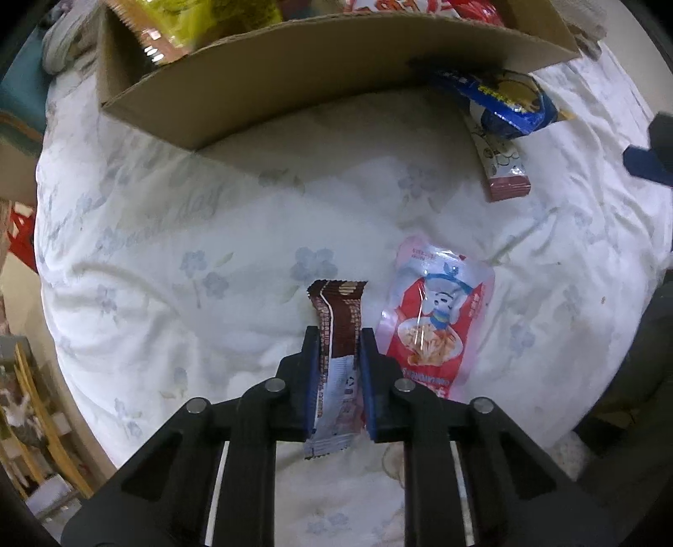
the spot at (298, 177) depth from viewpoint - 13.1 centimeters.
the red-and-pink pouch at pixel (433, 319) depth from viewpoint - 12.1 centimeters.
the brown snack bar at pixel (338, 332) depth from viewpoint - 10.8 centimeters.
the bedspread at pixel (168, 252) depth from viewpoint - 12.3 centimeters.
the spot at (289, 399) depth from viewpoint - 7.0 centimeters.
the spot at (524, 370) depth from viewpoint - 12.1 centimeters.
